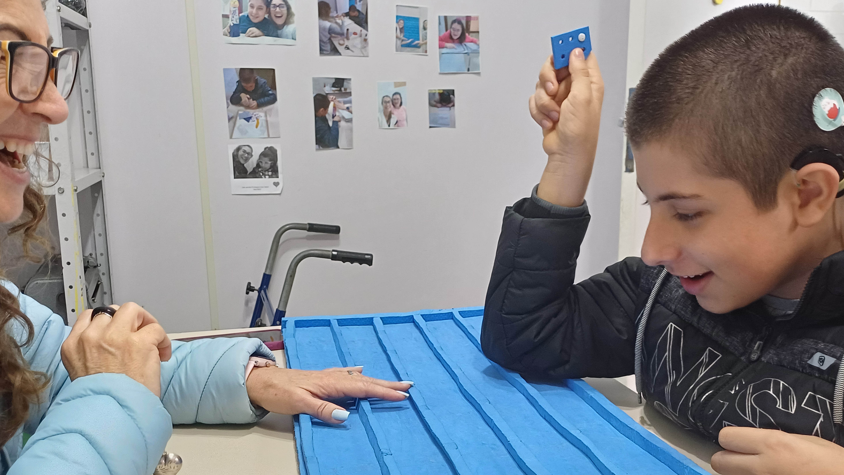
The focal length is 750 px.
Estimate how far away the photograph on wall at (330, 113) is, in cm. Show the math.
Opposite edges: (332, 77), (333, 148)
Real span ≈ 25.0 cm
Span in pixels = √((333 − 332)² + (148 − 77)²) = 71 px
Distance = focal length × real span ÷ span in pixels = 750 × 25.0 ÷ 71 = 264.1 cm
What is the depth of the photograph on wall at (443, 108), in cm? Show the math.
Opposite edges: (441, 89), (441, 127)
Real span ≈ 13.9 cm
Span in pixels = 127 − 89 = 38 px
Distance = focal length × real span ÷ span in pixels = 750 × 13.9 ÷ 38 = 274.3 cm
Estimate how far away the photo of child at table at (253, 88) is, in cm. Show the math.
Opposite edges: (229, 97), (276, 97)
Real span ≈ 16.0 cm
Span in pixels = 276 − 229 = 47 px
Distance = focal length × real span ÷ span in pixels = 750 × 16.0 ÷ 47 = 255.3 cm
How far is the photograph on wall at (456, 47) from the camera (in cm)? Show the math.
Opposite edges: (458, 16), (458, 72)
Real span ≈ 20.5 cm
Span in pixels = 72 − 16 = 56 px
Distance = focal length × real span ÷ span in pixels = 750 × 20.5 ÷ 56 = 274.6 cm
